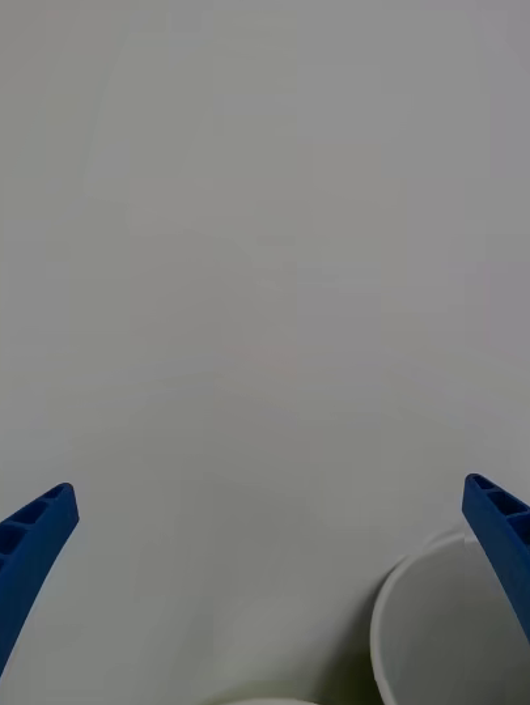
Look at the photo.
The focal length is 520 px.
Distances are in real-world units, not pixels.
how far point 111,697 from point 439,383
Roughly 24.8 centimetres.
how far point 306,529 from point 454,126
Roughly 24.2 centimetres.
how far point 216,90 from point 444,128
Roughly 13.5 centimetres.
